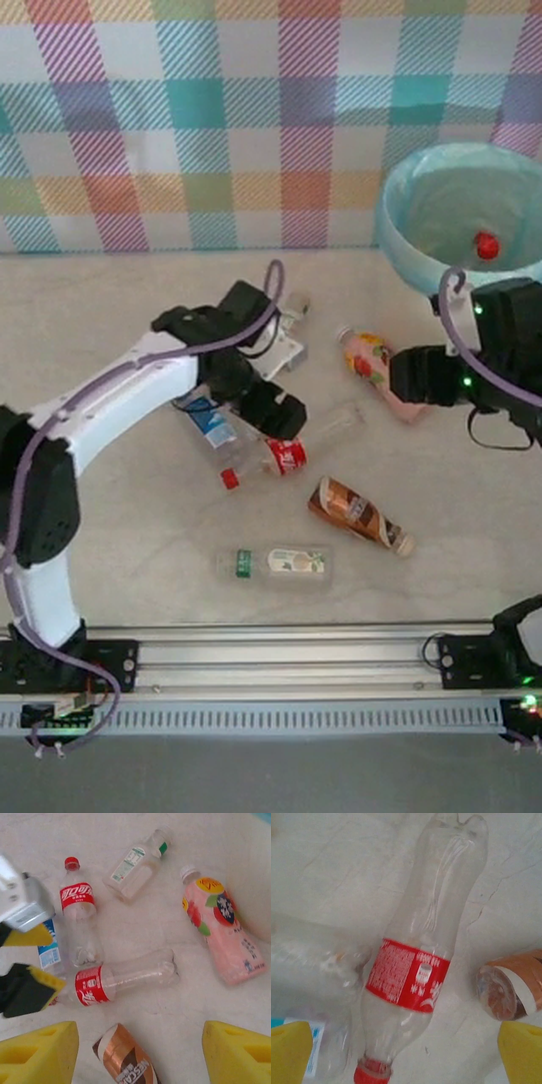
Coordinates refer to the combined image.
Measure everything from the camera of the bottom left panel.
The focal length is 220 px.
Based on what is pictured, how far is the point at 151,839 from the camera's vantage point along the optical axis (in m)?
0.417

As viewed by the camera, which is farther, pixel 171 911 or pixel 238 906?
pixel 171 911

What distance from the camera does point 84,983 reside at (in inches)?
13.73

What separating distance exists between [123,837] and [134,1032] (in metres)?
0.412

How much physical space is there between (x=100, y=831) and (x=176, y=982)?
0.400 metres

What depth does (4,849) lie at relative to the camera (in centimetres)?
61.3

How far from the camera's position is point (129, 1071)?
294 mm

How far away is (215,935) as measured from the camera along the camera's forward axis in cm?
31.8

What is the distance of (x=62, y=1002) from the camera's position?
15.10 inches

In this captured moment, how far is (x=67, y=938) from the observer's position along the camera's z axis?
413mm

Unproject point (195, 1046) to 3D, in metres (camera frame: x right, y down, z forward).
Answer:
(0.091, 0.148, 0.332)

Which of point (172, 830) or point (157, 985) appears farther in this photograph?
point (172, 830)

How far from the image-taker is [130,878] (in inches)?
15.72

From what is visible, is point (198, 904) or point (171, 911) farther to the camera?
point (171, 911)

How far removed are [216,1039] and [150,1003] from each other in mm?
300

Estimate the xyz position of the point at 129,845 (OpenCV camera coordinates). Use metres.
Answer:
(-0.013, -0.226, 0.486)

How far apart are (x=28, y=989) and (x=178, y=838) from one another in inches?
16.01
